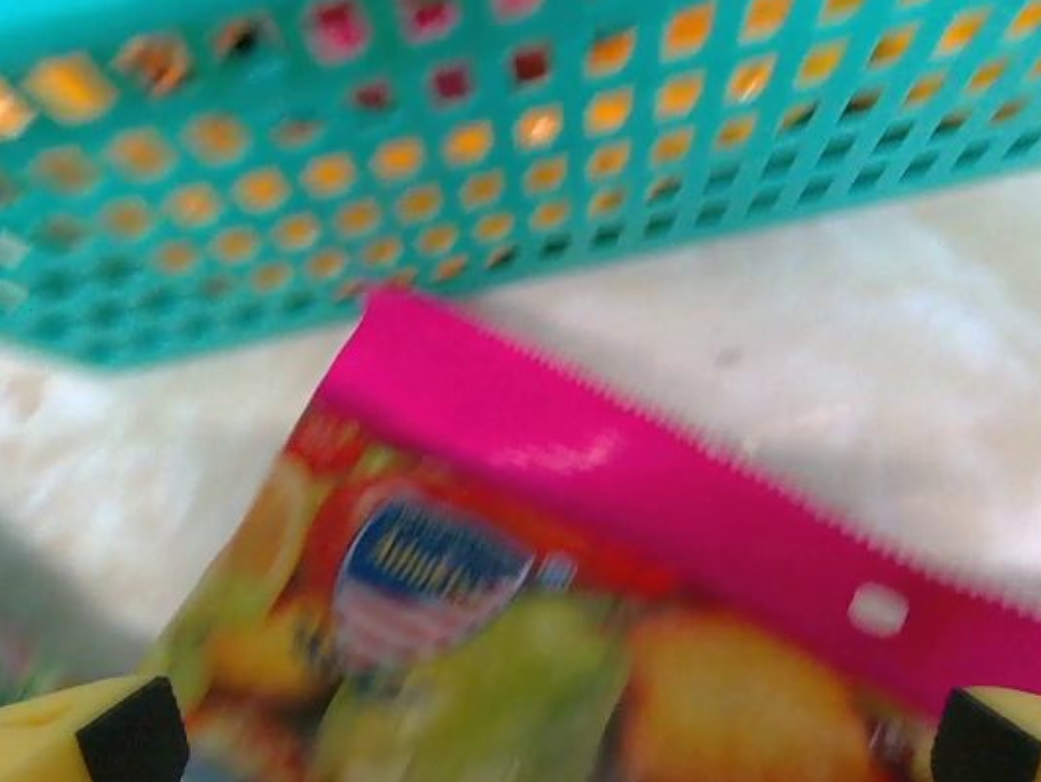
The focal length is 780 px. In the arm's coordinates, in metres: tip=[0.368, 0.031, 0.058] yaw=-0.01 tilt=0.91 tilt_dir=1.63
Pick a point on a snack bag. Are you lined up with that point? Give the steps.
Snack bag: pixel (584, 631)
Spot straight below the gripper: (561, 729)
Error right in the picture ≈ 0.003 m
Error up in the picture ≈ 0.014 m
Picture right, in the arm's axes = (cos(yaw), sin(yaw)) = (cos(-0.01), sin(-0.01)) = (1.000, -0.010)
Picture up, in the arm's axes = (-sin(yaw), cos(yaw)) = (0.010, 1.000)
Move = error right × picture right + error up × picture up = 0.003 × (1.000, -0.010) + 0.014 × (0.010, 1.000) = (0.003, 0.014) m
Target = tip + move = (0.368, 0.031) + (0.003, 0.014) = (0.371, 0.045) m
Distance to move = √(0.003² + 0.014²) = 0.014 m
Lined up (within 0.02 m)? 0.014 < 0.02, so yes
